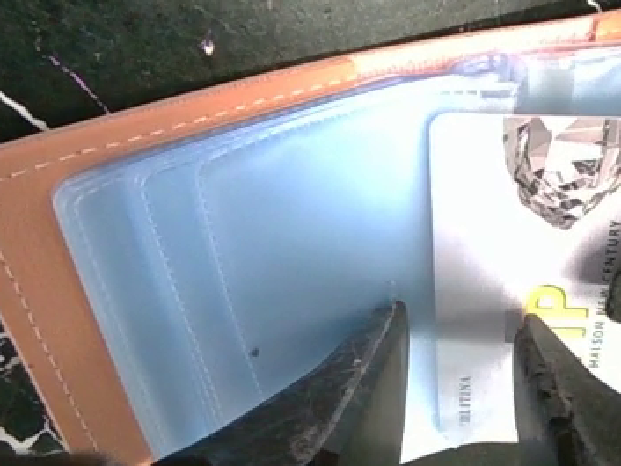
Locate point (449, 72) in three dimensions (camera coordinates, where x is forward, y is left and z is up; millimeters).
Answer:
(122, -23, 26)

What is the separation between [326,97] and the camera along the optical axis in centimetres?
12.0

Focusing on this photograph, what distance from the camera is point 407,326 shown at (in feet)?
0.475

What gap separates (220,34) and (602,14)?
6.5 cm

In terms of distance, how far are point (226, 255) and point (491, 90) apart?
51 millimetres

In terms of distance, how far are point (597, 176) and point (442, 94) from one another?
30 millimetres

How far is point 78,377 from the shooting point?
0.128 meters

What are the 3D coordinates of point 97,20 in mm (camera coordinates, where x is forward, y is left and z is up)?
(106, 27, 28)

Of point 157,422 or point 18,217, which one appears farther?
point 157,422

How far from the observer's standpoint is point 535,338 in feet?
0.387

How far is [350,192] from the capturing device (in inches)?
5.03

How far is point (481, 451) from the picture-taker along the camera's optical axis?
196mm

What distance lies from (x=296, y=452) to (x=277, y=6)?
0.210ft

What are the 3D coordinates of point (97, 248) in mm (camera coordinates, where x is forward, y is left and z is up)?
(115, 29, -2)

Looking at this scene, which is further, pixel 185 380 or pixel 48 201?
pixel 185 380

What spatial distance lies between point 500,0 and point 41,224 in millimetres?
77

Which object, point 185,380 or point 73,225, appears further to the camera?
point 185,380

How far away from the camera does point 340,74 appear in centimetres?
11.9

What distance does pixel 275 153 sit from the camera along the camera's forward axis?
0.392ft

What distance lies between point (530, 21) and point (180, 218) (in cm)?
6.6

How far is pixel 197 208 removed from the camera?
4.68 inches
